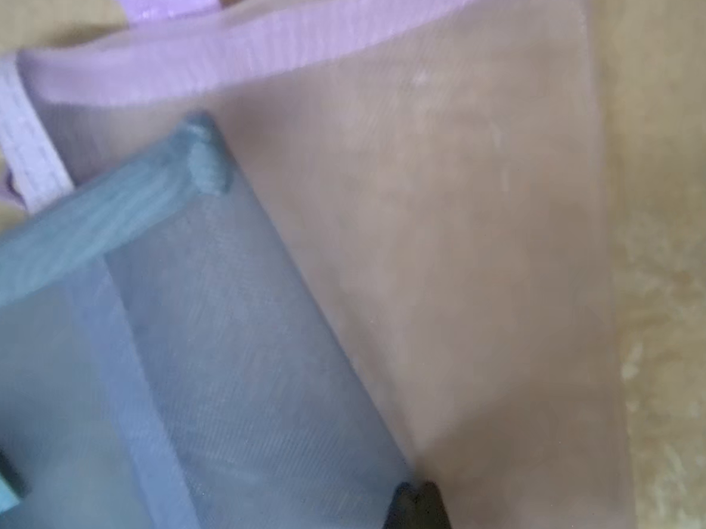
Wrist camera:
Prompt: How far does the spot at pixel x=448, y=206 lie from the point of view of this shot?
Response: It's 8.4 cm away.

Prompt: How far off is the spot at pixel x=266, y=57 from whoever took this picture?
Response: The camera is 8.6 cm from the spot at pixel x=266, y=57.

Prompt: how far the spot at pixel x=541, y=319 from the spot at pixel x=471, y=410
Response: I get 2.6 cm.

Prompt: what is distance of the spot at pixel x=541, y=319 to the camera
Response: Somewhere near 8.3 cm.

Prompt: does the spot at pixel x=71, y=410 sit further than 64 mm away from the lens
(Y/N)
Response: Y.

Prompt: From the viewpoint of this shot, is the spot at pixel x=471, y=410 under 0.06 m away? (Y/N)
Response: N.

